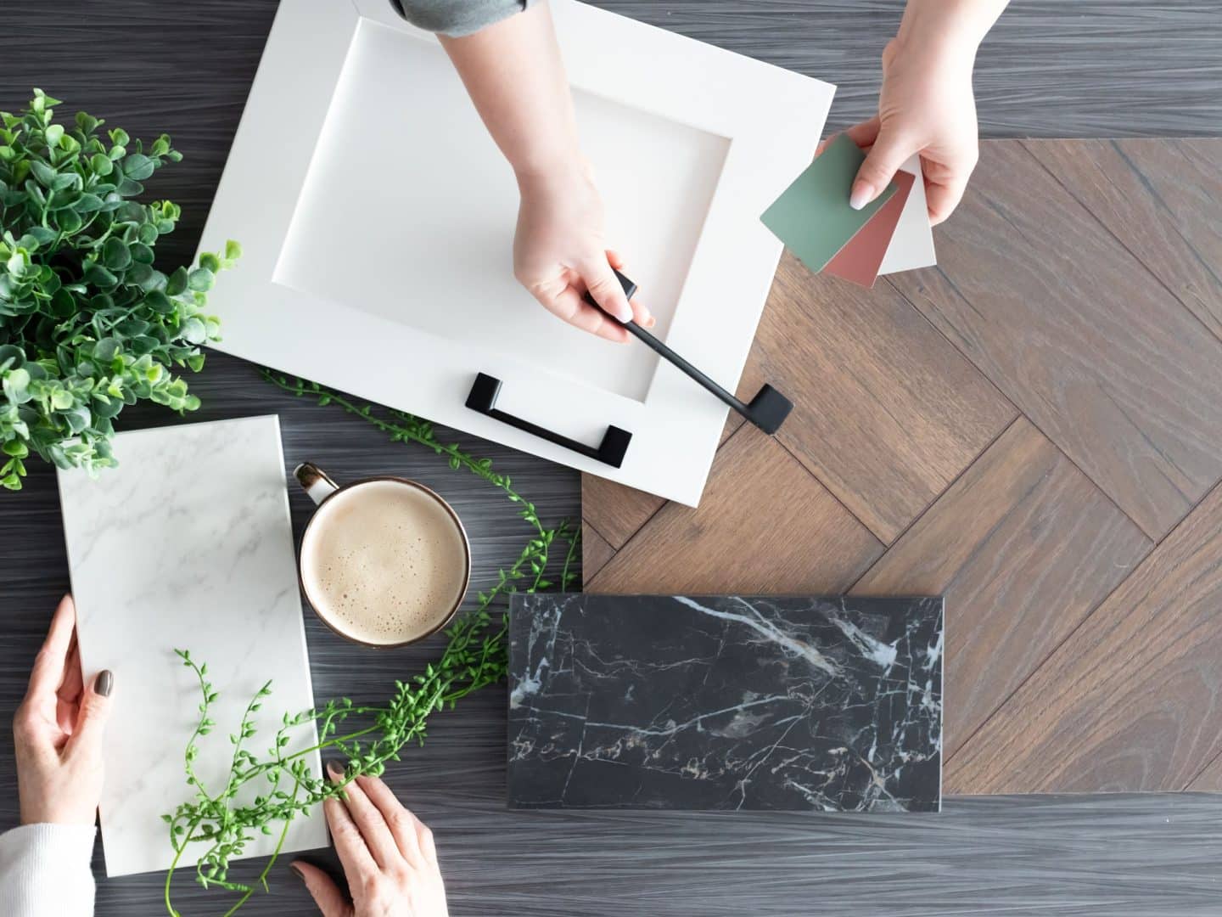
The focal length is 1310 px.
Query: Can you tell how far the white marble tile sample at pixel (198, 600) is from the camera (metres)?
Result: 0.882 m
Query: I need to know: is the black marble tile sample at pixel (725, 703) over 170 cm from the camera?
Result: no
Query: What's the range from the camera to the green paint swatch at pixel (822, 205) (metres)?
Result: 0.785 m
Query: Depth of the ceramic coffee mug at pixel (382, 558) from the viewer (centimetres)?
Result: 86.9 cm
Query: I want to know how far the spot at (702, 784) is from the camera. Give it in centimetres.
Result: 88.2 cm
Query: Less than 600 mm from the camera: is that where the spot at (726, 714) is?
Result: no
